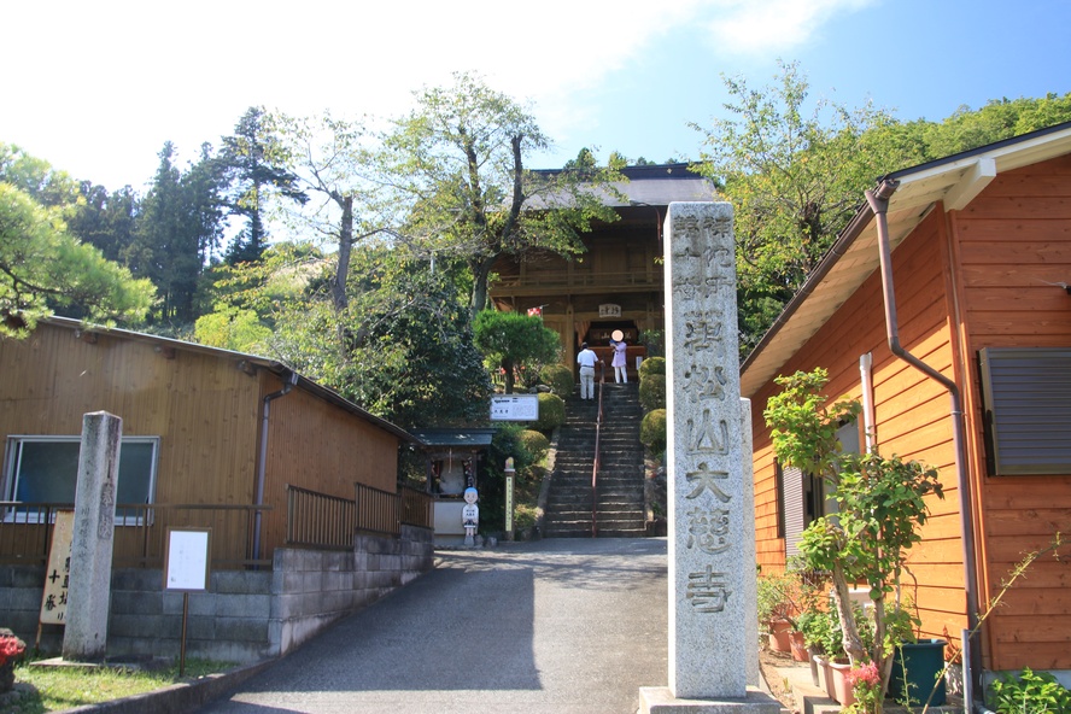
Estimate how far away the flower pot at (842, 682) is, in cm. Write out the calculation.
Edge pixels: (838, 662), (843, 706)
True size ≈ 34.2 cm
Size in the image = √((843 - 838)² + (706 - 662)²) = 44 px
Focal length ≈ 830 px
Depth = focal length · true size / size in the image = 830 · 34.2 / 44 = 645.1 cm
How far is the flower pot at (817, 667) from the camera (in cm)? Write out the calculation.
Edge pixels: (807, 648), (826, 692)
True size ≈ 40.6 cm
Size in the image = √((826 - 807)² + (692 - 648)²) = 48 px
Depth = focal length · true size / size in the image = 830 · 40.6 / 48 = 702.0 cm
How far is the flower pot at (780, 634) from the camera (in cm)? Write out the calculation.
Edge pixels: (780, 619), (780, 652)
True size ≈ 36.6 cm
Size in the image = 652 - 619 = 33 px
Depth = focal length · true size / size in the image = 830 · 36.6 / 33 = 920.5 cm
